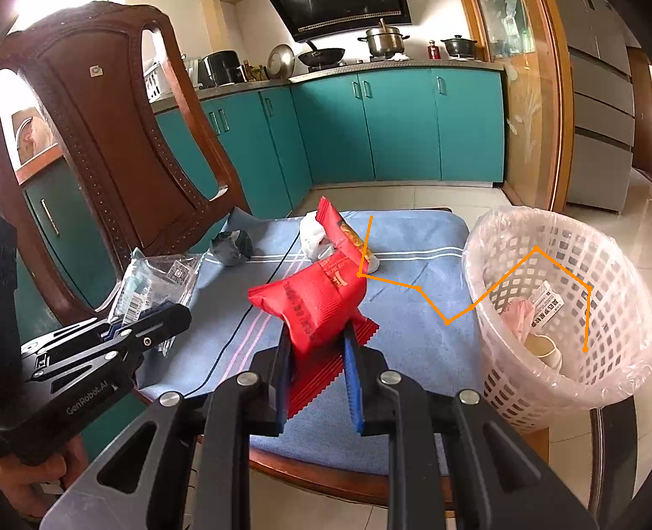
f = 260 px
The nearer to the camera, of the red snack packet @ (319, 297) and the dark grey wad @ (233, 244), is the red snack packet.
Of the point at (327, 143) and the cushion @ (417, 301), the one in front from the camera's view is the cushion @ (417, 301).
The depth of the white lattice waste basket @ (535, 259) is 30 cm.
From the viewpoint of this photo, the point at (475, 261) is 23 cm away.
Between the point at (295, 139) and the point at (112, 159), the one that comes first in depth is the point at (112, 159).
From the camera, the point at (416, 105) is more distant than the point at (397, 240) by 83 cm.
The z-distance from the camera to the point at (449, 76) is 102 cm.
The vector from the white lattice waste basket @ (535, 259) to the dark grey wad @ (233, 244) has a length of 47 cm.
